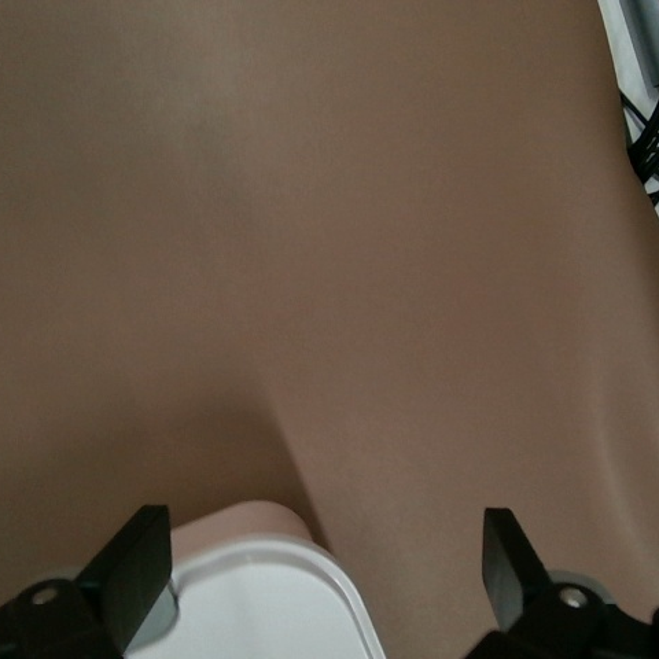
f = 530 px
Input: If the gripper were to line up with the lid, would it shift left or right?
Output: left
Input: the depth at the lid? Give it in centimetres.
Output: 27.7 cm
